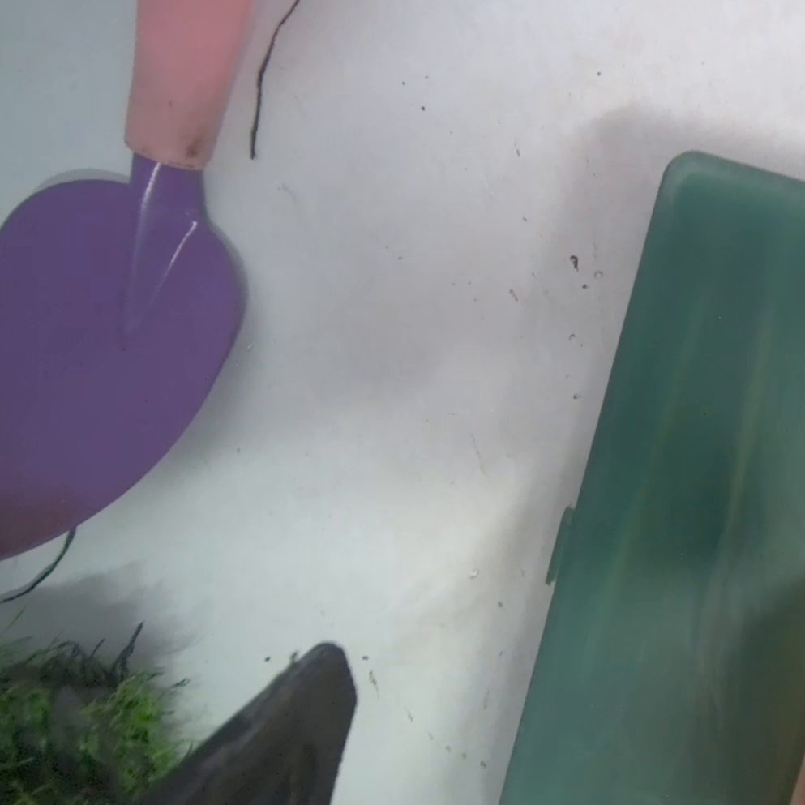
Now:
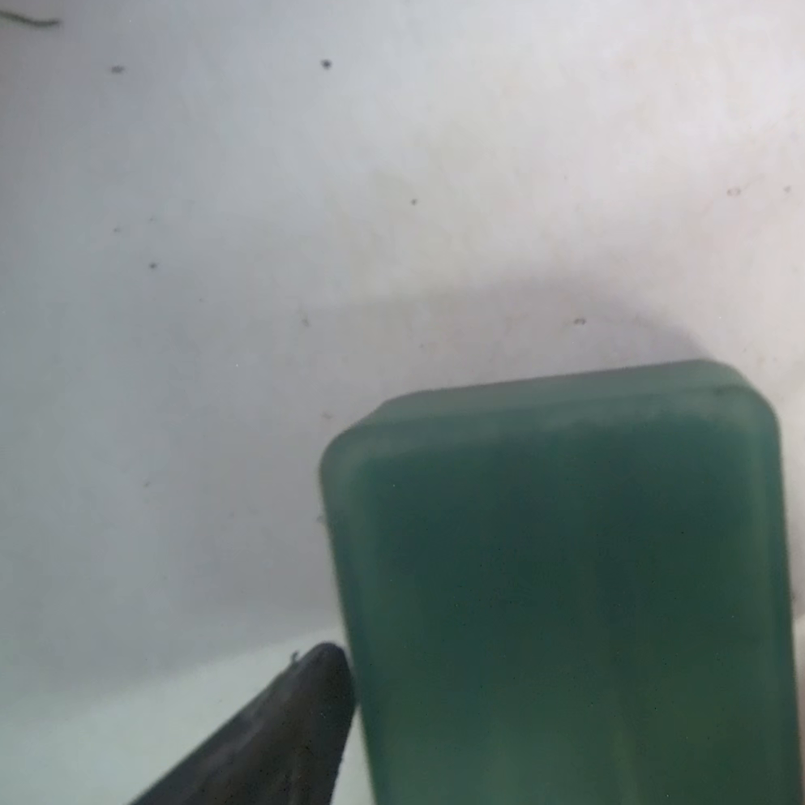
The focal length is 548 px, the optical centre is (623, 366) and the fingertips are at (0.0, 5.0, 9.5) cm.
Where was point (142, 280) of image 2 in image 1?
[415, 117]
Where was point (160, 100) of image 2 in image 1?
out of view
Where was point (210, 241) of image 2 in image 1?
[462, 94]
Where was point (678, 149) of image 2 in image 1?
[783, 46]
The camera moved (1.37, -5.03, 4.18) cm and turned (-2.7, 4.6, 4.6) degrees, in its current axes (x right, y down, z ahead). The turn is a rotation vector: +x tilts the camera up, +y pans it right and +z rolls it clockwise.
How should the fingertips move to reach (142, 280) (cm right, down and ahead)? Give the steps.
Same point in image 1: (415, 117)
Lens distortion: small
With the camera's turn undone = (415, 117) rotated by (2.7, -4.6, -4.6) degrees = (336, 96)
Shift in x = 336 - 142 = 194 px
Pixels from centre = 336 - 623 = -287 px
Depth = (focal length · move right - pixels from centre · move ahead) / shift = (548 · 1.37 - (-287) · 4.18) / 194 = (750.76 - (-1199.66)) / 194 = 1950.42 / 194 = 10.1 cm
Right of the camera = (x - centre x) · depth / focal length = (142 - 623) · 10.1 / 548 = -8.9 cm
Down from the camera = (y - centre y) · depth / focal length = (280 - 366) · 10.1 / 548 = -1.6 cm
Offset = (right, down, depth) - fingertips = (-8.9, -1.6, 10.1) - (0.0, 5.0, 9.5) = (-8.9, -6.6, 0.6) cm
Between the fingers? no
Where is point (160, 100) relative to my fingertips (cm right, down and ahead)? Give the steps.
Same point in image 1: out of view, so can't triangulate
Estimated depth ≈ 9.5 cm
Right of the camera ≈ -8.1 cm
Down from the camera ≈ -4.4 cm
Offset = (right, down, depth) - fingertips = (-8.1, -4.4, 9.5) - (0.0, 5.0, 9.5) = (-8.1, -9.4, 0.0) cm
Between the fingers? no
